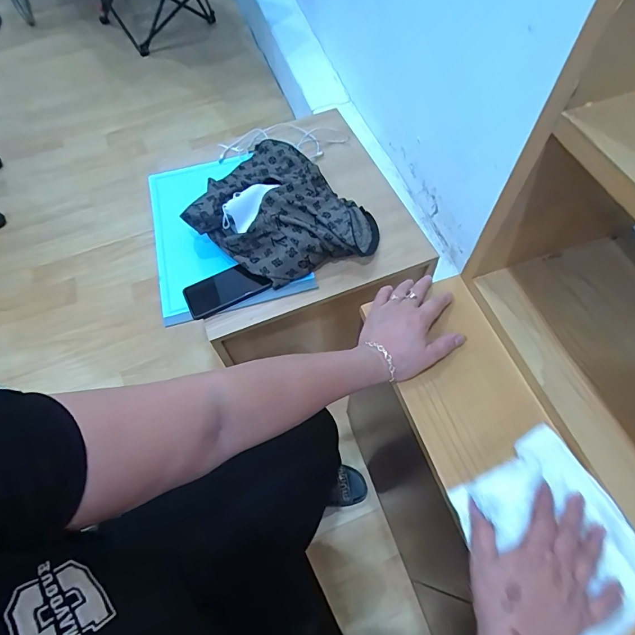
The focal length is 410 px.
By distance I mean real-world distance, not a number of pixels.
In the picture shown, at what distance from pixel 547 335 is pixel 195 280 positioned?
0.62 meters

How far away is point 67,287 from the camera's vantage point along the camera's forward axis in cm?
125.6

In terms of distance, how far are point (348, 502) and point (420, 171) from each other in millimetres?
906

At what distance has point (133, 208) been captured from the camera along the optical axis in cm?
142.9

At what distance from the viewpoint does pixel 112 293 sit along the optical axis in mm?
1278

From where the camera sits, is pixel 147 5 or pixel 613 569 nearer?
pixel 613 569

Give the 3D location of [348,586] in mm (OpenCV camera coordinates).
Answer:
(66, 580, 896)

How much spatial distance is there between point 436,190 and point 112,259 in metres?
1.01

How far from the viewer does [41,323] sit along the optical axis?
1.24m

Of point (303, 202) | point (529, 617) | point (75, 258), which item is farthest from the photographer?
point (75, 258)

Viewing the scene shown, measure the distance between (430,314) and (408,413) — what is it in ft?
0.39

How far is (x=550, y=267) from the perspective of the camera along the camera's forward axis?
539mm

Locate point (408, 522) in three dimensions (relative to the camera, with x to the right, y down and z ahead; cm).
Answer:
(20.7, 46.5, 94.3)

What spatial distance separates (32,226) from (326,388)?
4.814 feet

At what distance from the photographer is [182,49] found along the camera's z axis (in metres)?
1.90

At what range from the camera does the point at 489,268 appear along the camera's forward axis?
0.53 metres

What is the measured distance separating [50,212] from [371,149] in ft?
3.64

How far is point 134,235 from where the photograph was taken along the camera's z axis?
1.40 meters

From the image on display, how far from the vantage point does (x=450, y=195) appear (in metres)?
1.08

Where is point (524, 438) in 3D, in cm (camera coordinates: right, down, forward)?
(22.2, 12.9, 44.6)

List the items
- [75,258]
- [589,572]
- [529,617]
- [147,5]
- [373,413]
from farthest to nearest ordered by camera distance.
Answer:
[147,5] → [75,258] → [373,413] → [589,572] → [529,617]

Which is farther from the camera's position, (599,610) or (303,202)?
(303,202)

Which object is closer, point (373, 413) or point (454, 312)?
point (454, 312)
